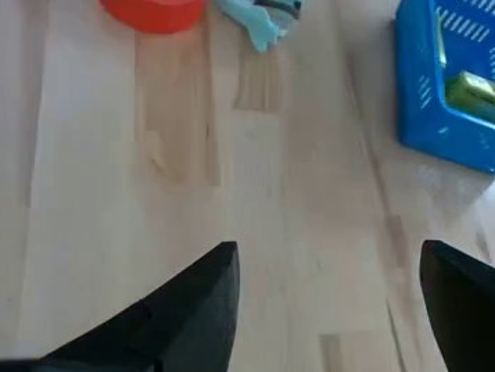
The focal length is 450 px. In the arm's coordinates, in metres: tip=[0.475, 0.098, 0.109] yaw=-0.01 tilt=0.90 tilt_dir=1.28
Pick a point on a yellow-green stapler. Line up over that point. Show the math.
Yellow-green stapler: pixel (483, 92)
Going straight down, the gripper lands at: (236, 346)
Gap right in the picture ≈ 0.155 m
Gap up in the picture ≈ 0.174 m
Picture right, in the arm's axes = (cos(yaw), sin(yaw)) = (cos(-0.01), sin(-0.01)) = (1.000, -0.010)
Picture up, in the arm's axes = (-sin(yaw), cos(yaw)) = (0.010, 1.000)
Move = gap right × picture right + gap up × picture up = 0.155 × (1.000, -0.010) + 0.174 × (0.010, 1.000) = (0.157, 0.172) m
New position = tip + move = (0.475, 0.098) + (0.157, 0.172) = (0.632, 0.270) m
Length of the move = √(0.157² + 0.172²) = 0.233 m
Lined up before the move (within 0.02 m)? 0.233 ≥ 0.02, so no
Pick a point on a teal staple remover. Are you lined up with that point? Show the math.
Teal staple remover: pixel (261, 4)
Going straight down, the gripper lands at: (236, 346)
Gap right in the picture ≈ -0.004 m
Gap up in the picture ≈ 0.204 m
Picture right, in the arm's axes = (cos(yaw), sin(yaw)) = (cos(-0.01), sin(-0.01)) = (1.000, -0.010)
Picture up, in the arm's axes = (-sin(yaw), cos(yaw)) = (0.010, 1.000)
Move = gap right × picture right + gap up × picture up = -0.004 × (1.000, -0.010) + 0.204 × (0.010, 1.000) = (-0.002, 0.204) m
New position = tip + move = (0.475, 0.098) + (-0.002, 0.204) = (0.473, 0.302) m
Length of the move = √((-0.002)² + 0.204²) = 0.204 m
Lined up (within 0.02 m)? 0.204 ≥ 0.02, so no
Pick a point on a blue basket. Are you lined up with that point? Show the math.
Blue basket: pixel (488, 60)
Going straight down, the gripper lands at: (236, 346)
Gap right in the picture ≈ 0.194 m
Gap up in the picture ≈ 0.237 m
Picture right, in the arm's axes = (cos(yaw), sin(yaw)) = (cos(-0.01), sin(-0.01)) = (1.000, -0.010)
Picture up, in the arm's axes = (-sin(yaw), cos(yaw)) = (0.010, 1.000)
Move = gap right × picture right + gap up × picture up = 0.194 × (1.000, -0.010) + 0.237 × (0.010, 1.000) = (0.196, 0.235) m
New position = tip + move = (0.475, 0.098) + (0.196, 0.235) = (0.671, 0.333) m
Length of the move = √(0.196² + 0.235²) = 0.306 m
Lined up (within 0.02 m)? 0.306 ≥ 0.02, so no
